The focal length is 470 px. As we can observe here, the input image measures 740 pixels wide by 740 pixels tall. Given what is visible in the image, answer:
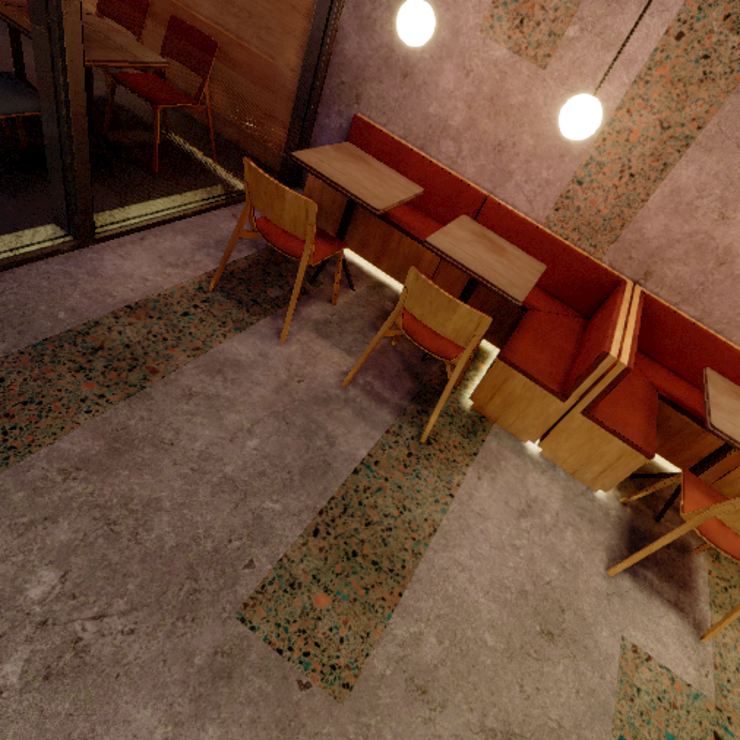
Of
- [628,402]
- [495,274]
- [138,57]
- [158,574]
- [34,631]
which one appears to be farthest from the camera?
[138,57]

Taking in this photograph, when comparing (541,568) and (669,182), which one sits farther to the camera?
(669,182)

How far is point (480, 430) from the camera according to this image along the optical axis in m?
2.83

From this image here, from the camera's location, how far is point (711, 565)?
106 inches

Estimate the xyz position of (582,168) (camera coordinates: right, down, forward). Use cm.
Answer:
(143, -134, 308)

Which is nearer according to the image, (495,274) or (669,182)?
(495,274)

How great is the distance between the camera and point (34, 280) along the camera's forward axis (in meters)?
2.49

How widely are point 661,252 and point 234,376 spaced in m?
2.85

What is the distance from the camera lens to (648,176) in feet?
9.57

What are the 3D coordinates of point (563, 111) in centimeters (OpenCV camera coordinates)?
(93, -123, 221)

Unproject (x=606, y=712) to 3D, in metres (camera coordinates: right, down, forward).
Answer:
(0.99, 1.44, 1.88)

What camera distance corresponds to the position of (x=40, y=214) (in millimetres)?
2854

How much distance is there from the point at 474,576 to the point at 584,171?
8.70 feet

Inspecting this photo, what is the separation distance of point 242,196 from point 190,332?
1.58 m

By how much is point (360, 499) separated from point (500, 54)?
9.55 ft

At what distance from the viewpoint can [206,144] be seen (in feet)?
13.8

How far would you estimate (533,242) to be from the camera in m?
3.37

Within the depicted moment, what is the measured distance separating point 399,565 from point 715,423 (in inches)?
69.2

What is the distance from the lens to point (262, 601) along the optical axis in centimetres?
176

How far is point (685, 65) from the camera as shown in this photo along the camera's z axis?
2.60 m

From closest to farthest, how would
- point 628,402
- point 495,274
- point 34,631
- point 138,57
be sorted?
point 34,631, point 495,274, point 628,402, point 138,57

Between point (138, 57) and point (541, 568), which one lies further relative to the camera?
point (138, 57)

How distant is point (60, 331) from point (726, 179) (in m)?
3.76
